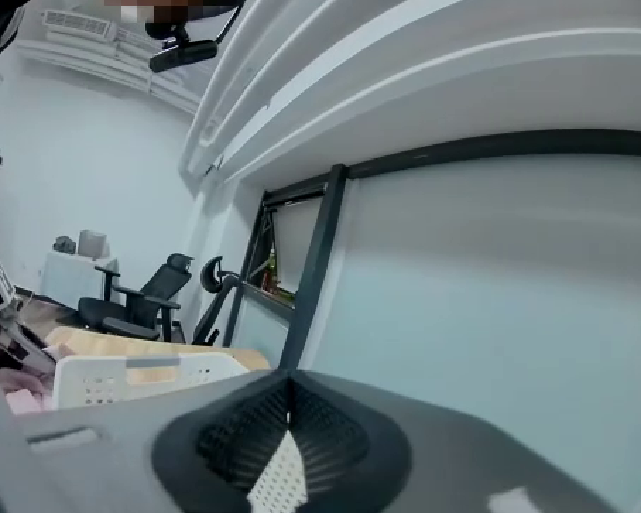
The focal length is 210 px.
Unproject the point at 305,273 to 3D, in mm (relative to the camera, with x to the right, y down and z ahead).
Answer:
(-82, 95, 1183)

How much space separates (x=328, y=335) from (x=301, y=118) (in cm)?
128.4

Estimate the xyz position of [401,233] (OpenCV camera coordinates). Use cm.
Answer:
(37.9, -10.5, 97.7)

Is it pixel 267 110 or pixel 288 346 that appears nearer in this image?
pixel 288 346

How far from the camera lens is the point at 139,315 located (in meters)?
1.320

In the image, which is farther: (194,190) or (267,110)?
(194,190)

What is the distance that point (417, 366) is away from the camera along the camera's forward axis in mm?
754

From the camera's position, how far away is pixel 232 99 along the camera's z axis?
2446 mm

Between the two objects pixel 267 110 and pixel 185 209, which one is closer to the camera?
pixel 267 110

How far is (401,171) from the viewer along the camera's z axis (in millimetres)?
1056

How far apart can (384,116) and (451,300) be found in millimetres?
772

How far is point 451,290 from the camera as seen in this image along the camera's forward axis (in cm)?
75.7

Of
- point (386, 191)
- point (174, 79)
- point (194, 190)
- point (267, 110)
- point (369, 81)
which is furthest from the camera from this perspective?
point (194, 190)

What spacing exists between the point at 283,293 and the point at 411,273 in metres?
1.275

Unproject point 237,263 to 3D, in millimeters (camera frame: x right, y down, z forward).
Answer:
(-769, 65, 1885)

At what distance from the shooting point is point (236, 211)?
1.826 meters

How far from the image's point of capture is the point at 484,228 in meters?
0.718

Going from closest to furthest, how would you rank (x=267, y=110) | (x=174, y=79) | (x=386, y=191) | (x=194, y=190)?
(x=386, y=191) → (x=267, y=110) → (x=174, y=79) → (x=194, y=190)

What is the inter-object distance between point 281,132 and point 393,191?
0.867m

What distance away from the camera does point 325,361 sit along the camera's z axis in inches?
41.75

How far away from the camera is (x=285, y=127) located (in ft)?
4.241

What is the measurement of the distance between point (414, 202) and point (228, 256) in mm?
1555

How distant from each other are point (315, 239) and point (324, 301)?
0.353 metres
